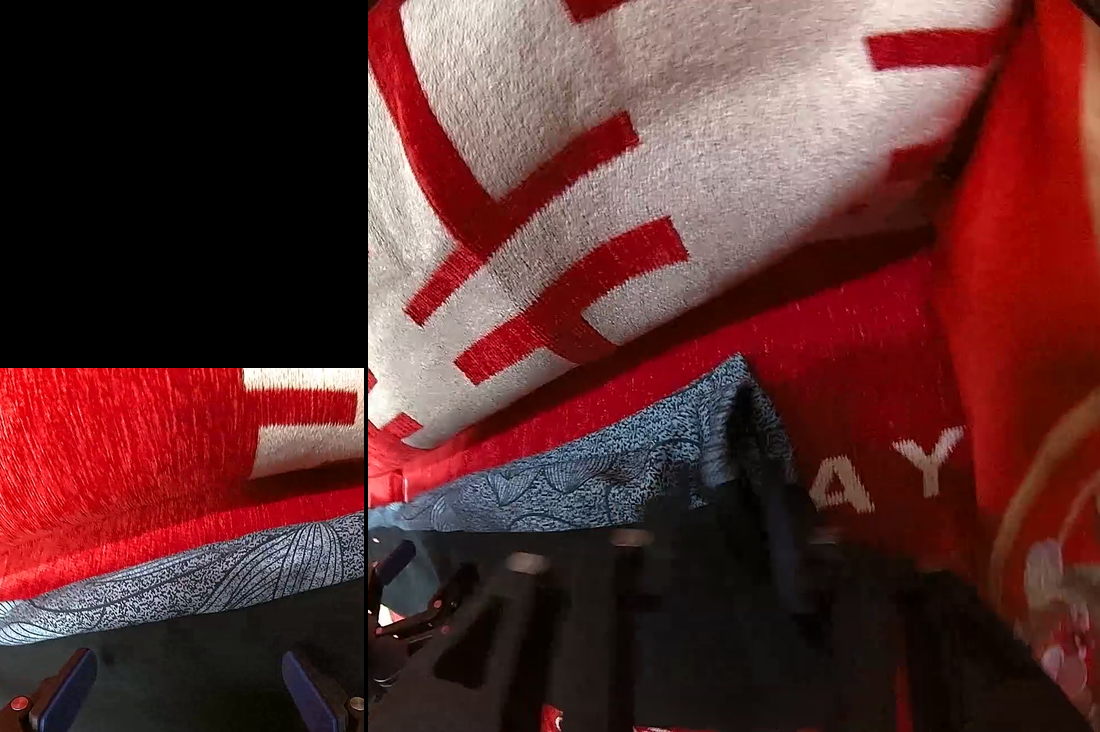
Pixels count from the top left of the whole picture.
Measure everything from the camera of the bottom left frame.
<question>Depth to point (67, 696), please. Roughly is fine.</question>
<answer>Estimated at 8cm.</answer>
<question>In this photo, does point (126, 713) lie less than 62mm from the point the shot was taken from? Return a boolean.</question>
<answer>False</answer>
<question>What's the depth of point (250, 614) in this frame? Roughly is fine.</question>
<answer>Roughly 11cm from the viewpoint.</answer>
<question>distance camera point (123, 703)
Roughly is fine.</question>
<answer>Estimated at 11cm.</answer>
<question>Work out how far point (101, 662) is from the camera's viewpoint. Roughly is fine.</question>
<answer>Somewhere near 12cm.</answer>
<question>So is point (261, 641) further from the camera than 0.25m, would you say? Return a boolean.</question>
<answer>False</answer>
